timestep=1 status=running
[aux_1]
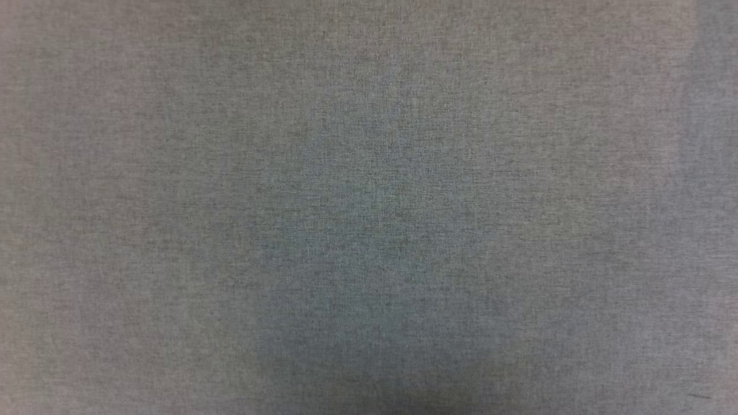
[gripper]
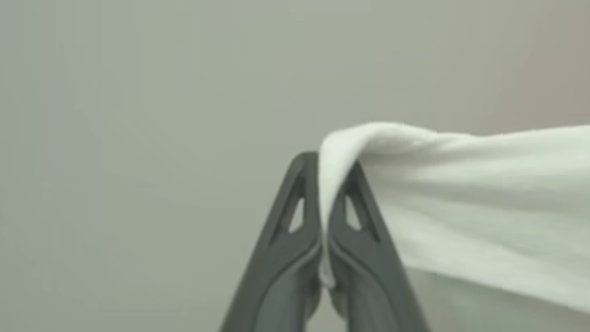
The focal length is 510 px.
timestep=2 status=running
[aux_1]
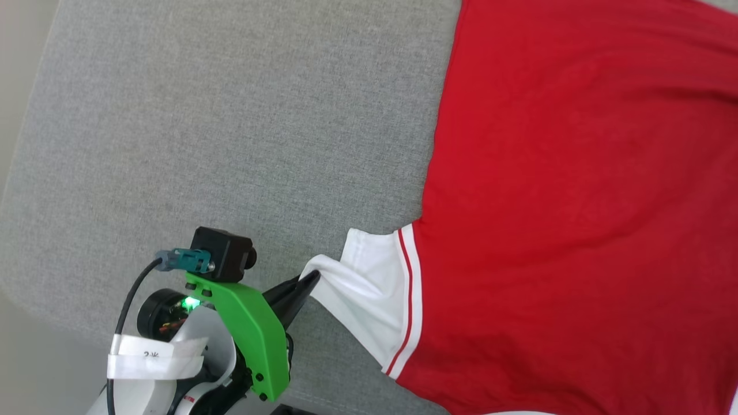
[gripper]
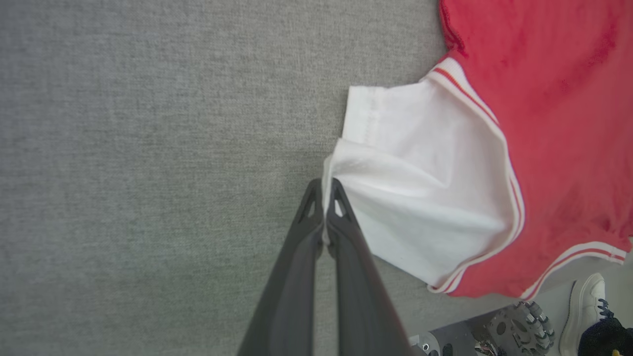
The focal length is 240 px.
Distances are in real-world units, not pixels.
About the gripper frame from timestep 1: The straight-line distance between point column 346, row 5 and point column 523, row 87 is 10.9 centimetres.
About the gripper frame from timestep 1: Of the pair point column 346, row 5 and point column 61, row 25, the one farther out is point column 61, row 25.
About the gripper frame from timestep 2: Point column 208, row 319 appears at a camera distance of 11.9 centimetres.
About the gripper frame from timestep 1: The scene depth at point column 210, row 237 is 33.7 centimetres.
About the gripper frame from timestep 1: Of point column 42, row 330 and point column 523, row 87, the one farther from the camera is point column 42, row 330.
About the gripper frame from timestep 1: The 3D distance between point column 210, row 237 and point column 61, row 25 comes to 17.7 centimetres.
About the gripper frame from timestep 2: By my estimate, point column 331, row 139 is 12.5 centimetres from the camera.
